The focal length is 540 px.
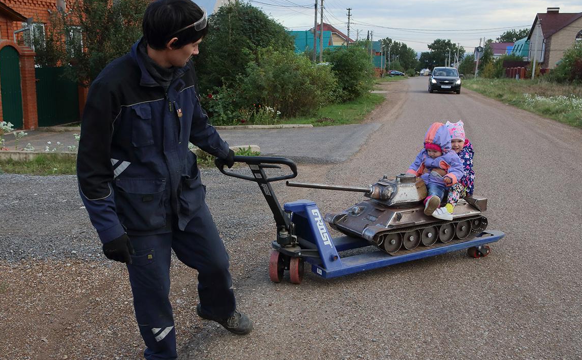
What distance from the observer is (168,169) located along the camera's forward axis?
2810mm

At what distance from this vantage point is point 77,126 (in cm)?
1712

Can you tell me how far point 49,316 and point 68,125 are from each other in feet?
48.6

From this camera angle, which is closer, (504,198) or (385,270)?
(385,270)

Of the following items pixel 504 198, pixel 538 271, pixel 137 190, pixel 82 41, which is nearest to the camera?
pixel 137 190

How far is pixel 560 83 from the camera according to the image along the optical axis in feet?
135

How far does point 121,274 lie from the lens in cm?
469

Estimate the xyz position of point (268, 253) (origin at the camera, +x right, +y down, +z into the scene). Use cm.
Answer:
(-21, 71, 519)

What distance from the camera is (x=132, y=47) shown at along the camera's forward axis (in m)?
2.83

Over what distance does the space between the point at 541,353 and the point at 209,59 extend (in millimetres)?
17058

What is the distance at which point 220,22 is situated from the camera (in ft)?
63.8

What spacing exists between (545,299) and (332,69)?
20.7 meters

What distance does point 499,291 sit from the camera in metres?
4.40

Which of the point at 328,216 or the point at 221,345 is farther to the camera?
the point at 328,216

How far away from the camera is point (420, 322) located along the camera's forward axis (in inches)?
150

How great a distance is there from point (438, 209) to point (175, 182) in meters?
2.88

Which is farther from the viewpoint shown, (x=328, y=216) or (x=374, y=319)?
(x=328, y=216)

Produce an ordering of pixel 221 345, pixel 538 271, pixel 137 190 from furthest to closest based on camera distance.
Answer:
1. pixel 538 271
2. pixel 221 345
3. pixel 137 190

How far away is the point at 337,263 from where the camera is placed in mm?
4401

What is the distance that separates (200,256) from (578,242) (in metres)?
4.32

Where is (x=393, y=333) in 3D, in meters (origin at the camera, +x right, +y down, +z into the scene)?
(0.69, 1.04, 3.66)

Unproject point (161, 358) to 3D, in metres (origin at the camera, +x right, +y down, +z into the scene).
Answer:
(-0.73, 1.00, 3.04)

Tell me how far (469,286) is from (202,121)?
2.68m
